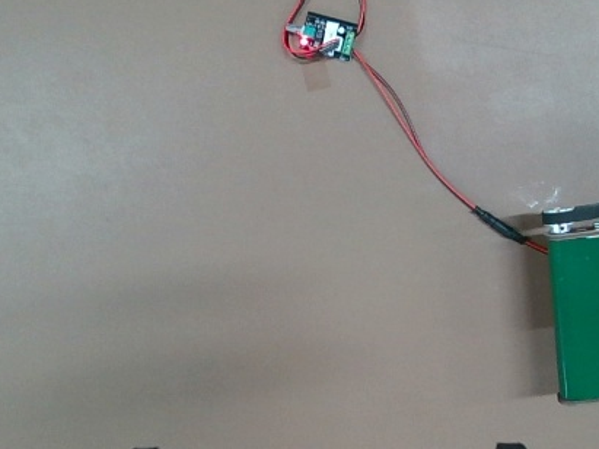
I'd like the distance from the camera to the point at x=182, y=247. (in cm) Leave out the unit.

58.4

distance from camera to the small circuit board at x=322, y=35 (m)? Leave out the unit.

0.536

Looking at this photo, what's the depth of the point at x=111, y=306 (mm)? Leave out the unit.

602

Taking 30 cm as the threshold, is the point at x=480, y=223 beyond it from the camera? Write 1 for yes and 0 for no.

1

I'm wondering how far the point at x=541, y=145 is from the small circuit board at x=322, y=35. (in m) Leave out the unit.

0.234

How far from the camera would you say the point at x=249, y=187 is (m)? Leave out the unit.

0.569

